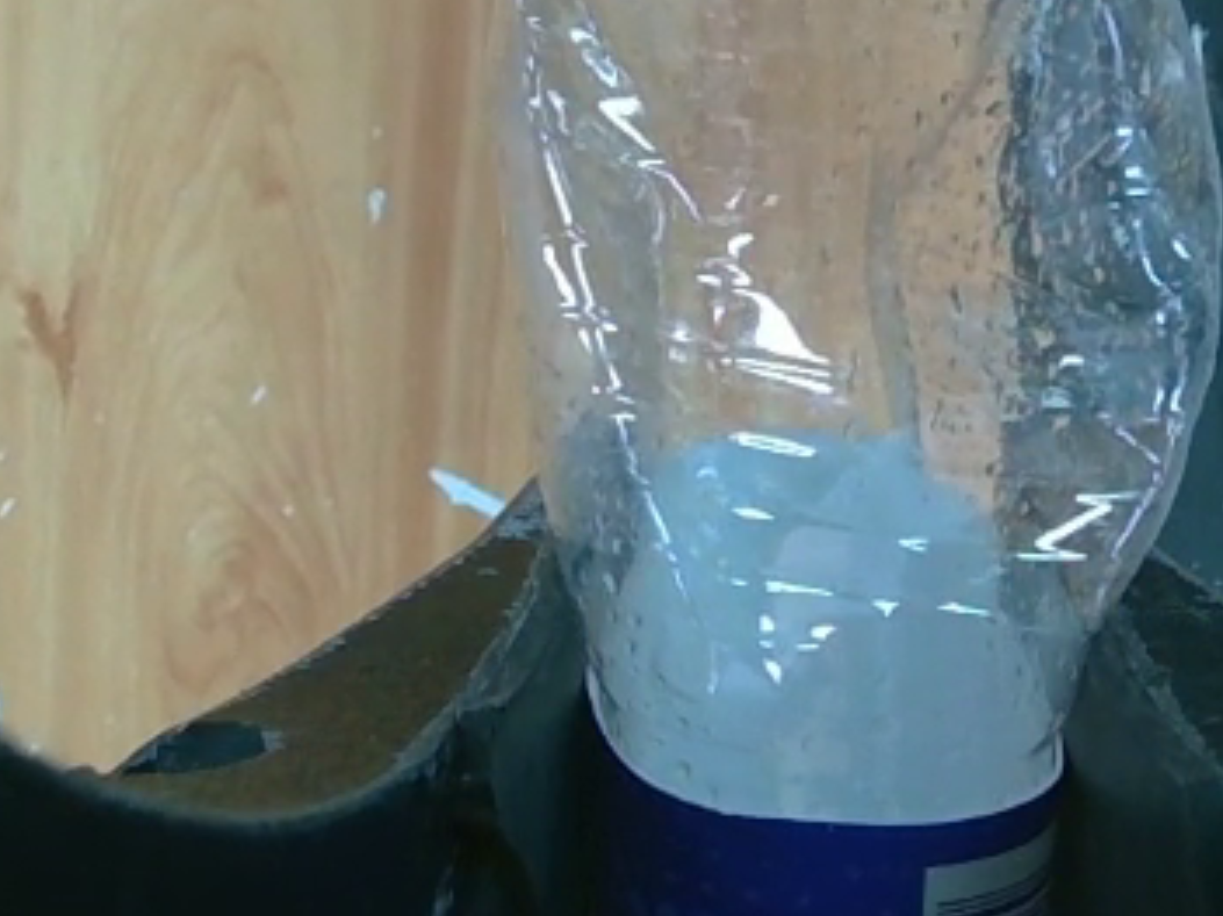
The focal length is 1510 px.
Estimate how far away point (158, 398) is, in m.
0.31
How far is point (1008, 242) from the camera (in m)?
0.09
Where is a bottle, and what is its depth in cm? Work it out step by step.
Pixel: (869, 193)
Edge pixels: (524, 261), (1214, 261)
Apparent size = 1214 − 524 = 690 px
True size ≈ 4.5 cm
Distance = focal length × true size / apparent size = 1510 × 4.5 / 690 = 9.8 cm
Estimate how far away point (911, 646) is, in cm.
9.0
